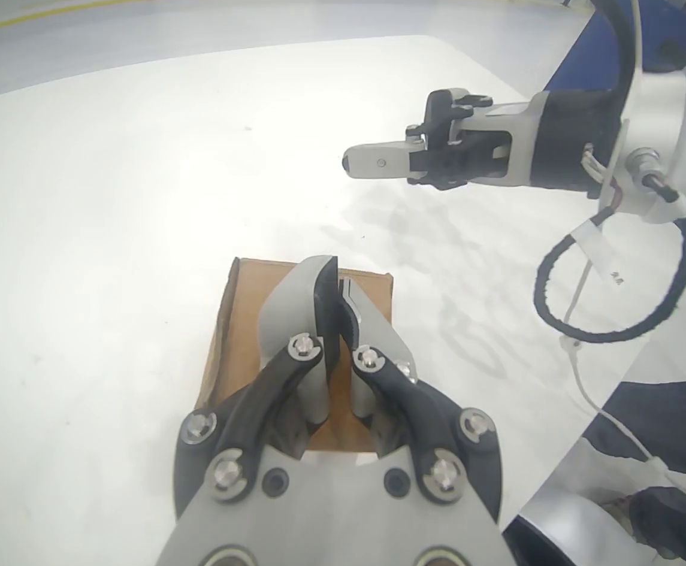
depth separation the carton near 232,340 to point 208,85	0.204 metres
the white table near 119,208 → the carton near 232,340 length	0.192 metres
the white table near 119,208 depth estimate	0.238 metres
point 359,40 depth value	0.483 metres
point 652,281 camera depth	0.308 metres
